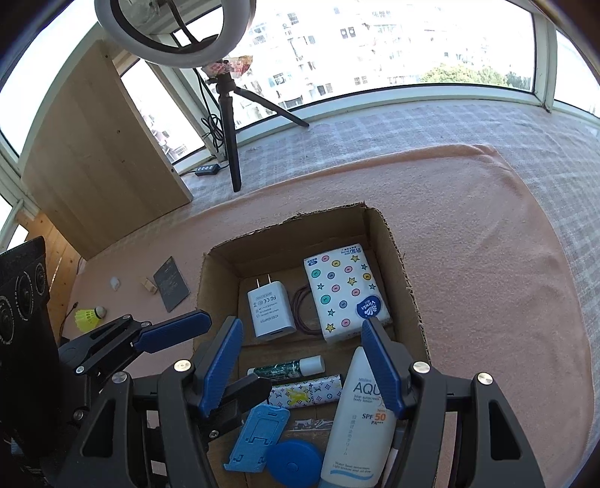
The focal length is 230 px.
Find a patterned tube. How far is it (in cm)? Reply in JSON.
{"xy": [306, 390], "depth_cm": 17.3}
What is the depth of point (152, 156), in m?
0.322
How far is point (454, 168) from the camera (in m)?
0.245
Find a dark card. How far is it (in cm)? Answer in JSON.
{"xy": [171, 283], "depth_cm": 31.0}
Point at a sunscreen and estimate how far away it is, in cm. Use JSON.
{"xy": [362, 420], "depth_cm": 13.1}
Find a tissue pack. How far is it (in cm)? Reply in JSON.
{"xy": [345, 291], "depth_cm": 18.1}
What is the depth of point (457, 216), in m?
0.215
